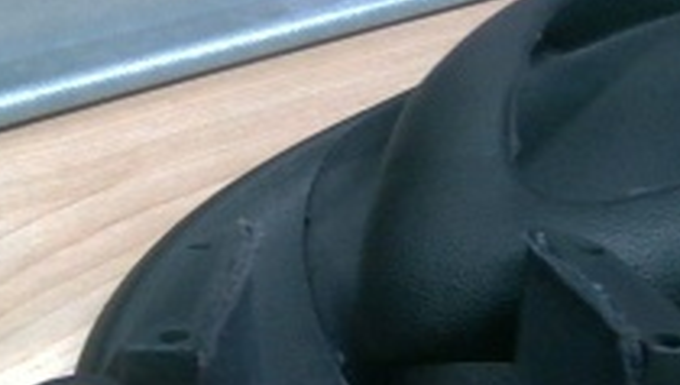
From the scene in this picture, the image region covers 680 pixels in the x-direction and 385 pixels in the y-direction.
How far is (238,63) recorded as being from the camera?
0.236 metres

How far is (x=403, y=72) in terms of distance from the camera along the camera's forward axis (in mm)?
239

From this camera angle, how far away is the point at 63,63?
0.739 ft

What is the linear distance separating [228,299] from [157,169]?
0.125 meters

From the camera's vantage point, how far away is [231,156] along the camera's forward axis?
0.207 meters

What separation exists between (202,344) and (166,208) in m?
0.123

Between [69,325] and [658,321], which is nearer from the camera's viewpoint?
[658,321]

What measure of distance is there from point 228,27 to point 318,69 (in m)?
0.034

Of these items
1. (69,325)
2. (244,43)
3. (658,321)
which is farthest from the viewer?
(244,43)

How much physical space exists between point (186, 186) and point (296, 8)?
0.087 metres

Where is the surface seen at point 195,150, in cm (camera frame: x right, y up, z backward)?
(-4.3, 1.2, -20.9)

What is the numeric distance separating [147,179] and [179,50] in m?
0.052

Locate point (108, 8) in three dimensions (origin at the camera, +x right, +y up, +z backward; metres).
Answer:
(-0.081, 0.064, -0.250)

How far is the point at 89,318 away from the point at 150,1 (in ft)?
0.433

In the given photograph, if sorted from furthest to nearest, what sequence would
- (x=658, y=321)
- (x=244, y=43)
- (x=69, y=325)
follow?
1. (x=244, y=43)
2. (x=69, y=325)
3. (x=658, y=321)

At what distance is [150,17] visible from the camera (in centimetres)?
24.7

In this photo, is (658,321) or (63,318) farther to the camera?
(63,318)

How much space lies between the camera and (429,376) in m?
0.127

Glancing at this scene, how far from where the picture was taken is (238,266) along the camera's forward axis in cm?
9.3

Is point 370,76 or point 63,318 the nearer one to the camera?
point 63,318

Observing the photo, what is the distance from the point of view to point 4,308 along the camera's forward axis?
0.547 ft

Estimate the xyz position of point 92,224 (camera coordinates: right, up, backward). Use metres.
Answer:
(-0.066, -0.009, -0.187)

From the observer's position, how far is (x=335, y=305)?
5.49 inches
